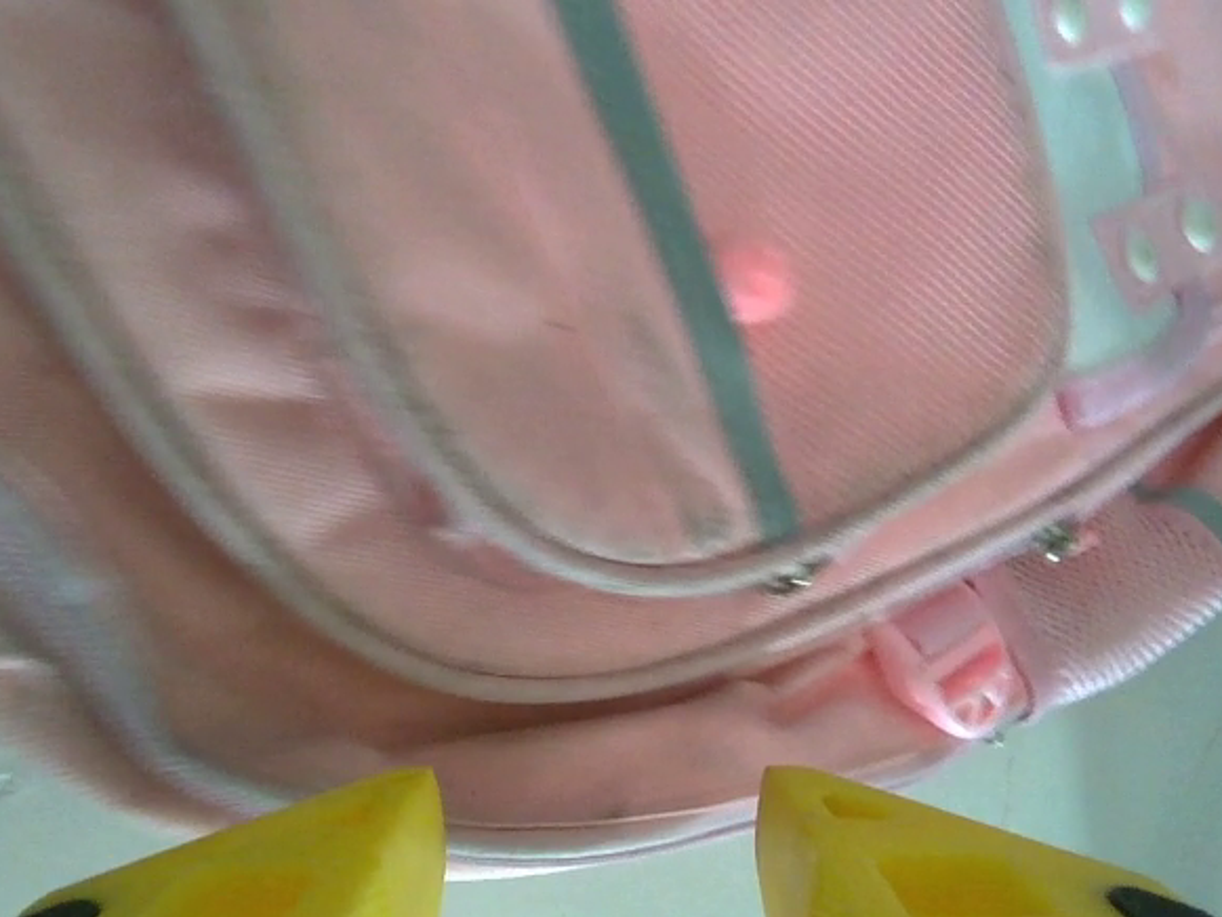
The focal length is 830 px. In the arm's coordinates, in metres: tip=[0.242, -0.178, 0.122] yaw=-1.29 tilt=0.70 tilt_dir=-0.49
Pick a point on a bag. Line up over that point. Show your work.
Bag: pixel (592, 409)
Spot straight below the gripper: (422, 712)
Offset right in the image ≈ 0.013 m
Offset up in the image ≈ 0.050 m
Image right, in the arm's axes = (cos(yaw), sin(yaw)) = (cos(-1.29), sin(-1.29)) = (0.277, -0.961)
Image up, in the arm's axes = (-sin(yaw), cos(yaw)) = (0.961, 0.277)
Move = offset right · image right + offset up · image up = 0.013 · (0.277, -0.961) + 0.050 · (0.961, 0.277) = (0.052, 0.001) m
Goal = tip + move = (0.242, -0.178) + (0.052, 0.001) = (0.294, -0.177) m
Length of the move = √(0.052² + 0.001²) = 0.052 m
Lined up to begin with (within 0.02 m)? 0.052 ≥ 0.02, so no
